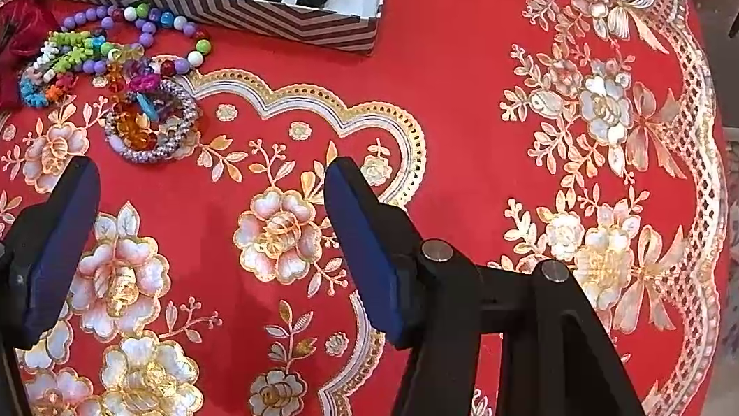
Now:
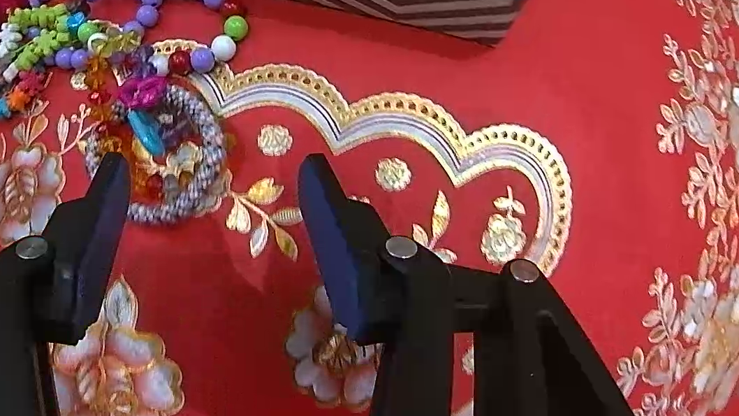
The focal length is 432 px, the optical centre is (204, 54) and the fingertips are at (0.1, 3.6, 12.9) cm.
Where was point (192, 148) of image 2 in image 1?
[175, 118]
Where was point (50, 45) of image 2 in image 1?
[80, 57]
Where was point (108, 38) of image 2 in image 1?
[122, 52]
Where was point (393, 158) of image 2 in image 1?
[300, 121]
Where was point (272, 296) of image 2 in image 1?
[226, 207]
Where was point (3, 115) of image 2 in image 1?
[42, 104]
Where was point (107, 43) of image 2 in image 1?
[122, 54]
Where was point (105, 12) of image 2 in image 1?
[116, 37]
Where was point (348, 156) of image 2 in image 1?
[271, 121]
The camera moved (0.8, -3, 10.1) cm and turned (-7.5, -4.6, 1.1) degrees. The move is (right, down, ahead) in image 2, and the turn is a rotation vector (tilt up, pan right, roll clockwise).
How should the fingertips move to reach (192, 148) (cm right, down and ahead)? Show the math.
Same point in image 1: (175, 118)
Lens distortion: small
Without the rotation = (175, 118) rotated by (7.5, 4.6, -1.1) degrees = (211, 61)
Disparity in y = 61 − 148 = -87 px
Pixels from centre = 61 − 54 = 7 px
Depth = (focal length × move down − pixels from centre × move ahead) / disparity = (432 × (-3) − 7 × 10.1) / (-87) = (-1296 − 70.7) / (-87) = -1366.7 / (-87) = 15.7 cm
Right of the camera = (x − centre x) × depth / focal length = (192 − 204) × 15.7 / 432 = -0.4 cm
Down from the camera = (y − centre y) × depth / focal length = (148 − 54) × 15.7 / 432 = 3.4 cm
Offset = (right, down, depth) − fingertips = (-0.4, 3.4, 15.7) − (0.1, 3.6, 12.9) = (-0.5, -0.2, 2.8) cm
Would the fingertips close on that exact spot? no
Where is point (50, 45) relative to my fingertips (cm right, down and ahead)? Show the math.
Same point in image 1: (80, 57)
Lens distortion: small
Without the rotation = (80, 57) rotated by (7.5, 4.6, -1.1) degrees = (116, 3)
Disparity in x = 116 − 50 = 66 px
Pixels from centre = 116 − 204 = -88 px
Depth = (focal length × move right − pixels from centre × move ahead) / disparity = (432 × 0.8 − (-88) × 10.1) / 66 = (345.6 − (-888.8)) / 66 = 1234.4 / 66 = 18.7 cm
Right of the camera ≈ -7.0 cm
Down from the camera ≈ -0.4 cm
Offset = (right, down, depth) − fingertips = (-7.0, -0.4, 18.7) − (0.1, 3.6, 12.9) = (-7.1, -4.0, 5.8) cm
Would the fingertips close on that exact spot? no
